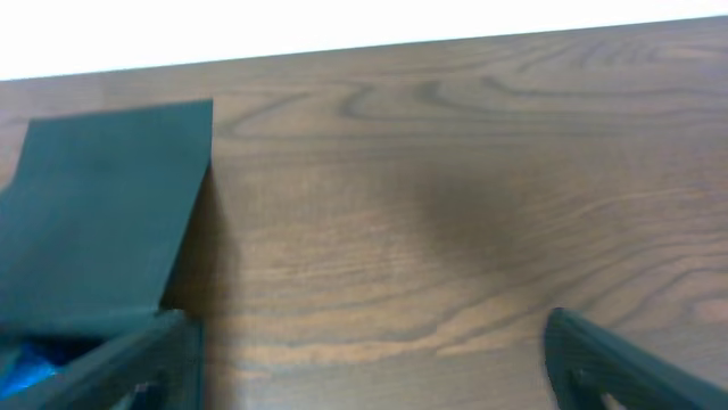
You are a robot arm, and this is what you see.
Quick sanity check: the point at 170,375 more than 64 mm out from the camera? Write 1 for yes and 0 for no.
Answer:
1
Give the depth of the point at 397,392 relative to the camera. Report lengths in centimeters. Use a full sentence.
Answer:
The z-distance from the camera to the point at 397,392 is 29.5 cm.
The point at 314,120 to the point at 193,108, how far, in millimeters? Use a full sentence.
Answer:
Taking depth into account, the point at 314,120 and the point at 193,108 are 137 mm apart.
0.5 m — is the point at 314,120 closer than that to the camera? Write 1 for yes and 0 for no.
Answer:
1
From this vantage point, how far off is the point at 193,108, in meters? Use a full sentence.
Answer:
The camera sees the point at 193,108 at a depth of 0.410 m.
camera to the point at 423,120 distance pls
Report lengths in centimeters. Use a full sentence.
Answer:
The point at 423,120 has a depth from the camera of 40.2 cm.
